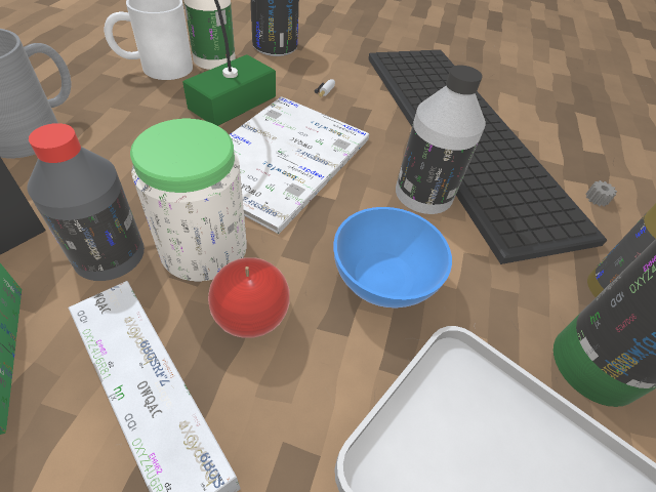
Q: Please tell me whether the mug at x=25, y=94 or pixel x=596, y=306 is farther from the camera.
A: the mug at x=25, y=94
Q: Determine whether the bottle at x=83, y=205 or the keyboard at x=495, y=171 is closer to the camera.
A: the bottle
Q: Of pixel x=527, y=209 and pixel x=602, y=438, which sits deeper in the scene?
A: pixel x=527, y=209
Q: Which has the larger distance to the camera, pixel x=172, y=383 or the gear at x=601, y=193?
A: the gear at x=601, y=193
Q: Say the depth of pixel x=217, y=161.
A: approx. 32 centimetres
